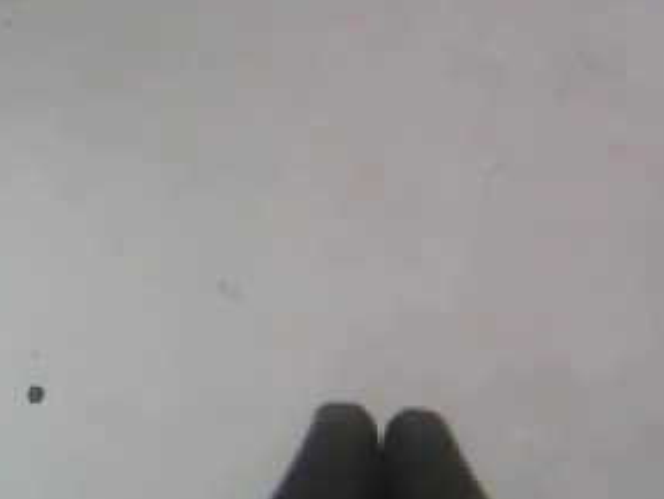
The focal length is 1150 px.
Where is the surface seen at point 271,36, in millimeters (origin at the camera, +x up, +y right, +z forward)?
(55, -16, 297)

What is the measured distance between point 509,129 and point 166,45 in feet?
0.30

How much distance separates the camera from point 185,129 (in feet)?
0.97

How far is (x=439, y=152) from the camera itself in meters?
0.28

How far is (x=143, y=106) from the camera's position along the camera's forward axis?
298 millimetres

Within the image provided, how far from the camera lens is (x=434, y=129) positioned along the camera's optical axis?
0.926ft

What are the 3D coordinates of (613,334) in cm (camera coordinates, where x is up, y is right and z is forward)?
(-1.9, 6.5, 26.2)

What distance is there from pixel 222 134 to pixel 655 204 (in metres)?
0.11

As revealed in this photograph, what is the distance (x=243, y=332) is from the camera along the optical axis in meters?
0.28

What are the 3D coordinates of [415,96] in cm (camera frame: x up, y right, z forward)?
(3.8, 2.1, 28.5)

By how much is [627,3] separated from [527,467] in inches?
4.57

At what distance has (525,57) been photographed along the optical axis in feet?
0.93

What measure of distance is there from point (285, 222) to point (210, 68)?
0.154ft

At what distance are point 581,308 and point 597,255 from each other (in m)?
0.01

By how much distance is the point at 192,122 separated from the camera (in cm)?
29.5

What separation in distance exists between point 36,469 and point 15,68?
0.10 m

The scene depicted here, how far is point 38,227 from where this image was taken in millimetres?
295

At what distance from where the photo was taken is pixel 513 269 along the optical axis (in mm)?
270
